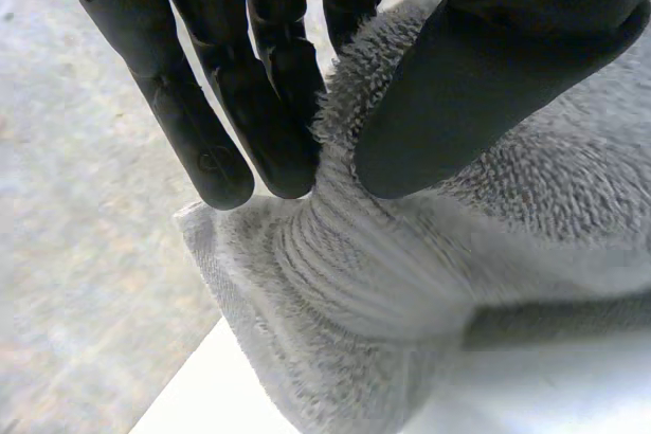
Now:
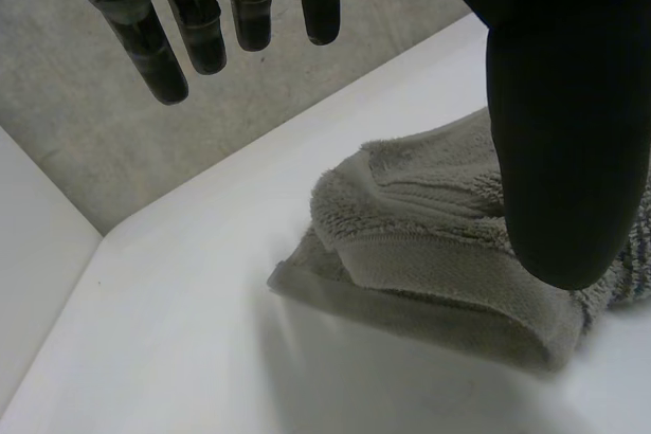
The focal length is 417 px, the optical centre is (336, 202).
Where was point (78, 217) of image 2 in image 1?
out of view
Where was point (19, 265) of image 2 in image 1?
out of view
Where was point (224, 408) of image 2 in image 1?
out of view
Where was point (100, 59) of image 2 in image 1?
[40, 313]
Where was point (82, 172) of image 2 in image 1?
[47, 432]
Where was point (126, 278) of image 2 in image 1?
out of view
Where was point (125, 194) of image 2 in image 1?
[101, 432]
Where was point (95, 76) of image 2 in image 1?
[40, 331]
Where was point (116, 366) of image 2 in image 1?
out of view
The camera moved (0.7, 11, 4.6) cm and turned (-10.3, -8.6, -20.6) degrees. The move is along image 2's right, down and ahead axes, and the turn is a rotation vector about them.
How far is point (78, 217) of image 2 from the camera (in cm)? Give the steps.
Match in image 1: out of view, so can't triangulate
Depth by eye ≈ 60.9 cm
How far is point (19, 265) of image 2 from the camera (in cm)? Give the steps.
Match in image 1: out of view, so can't triangulate
Depth by eye ≈ 44.7 cm
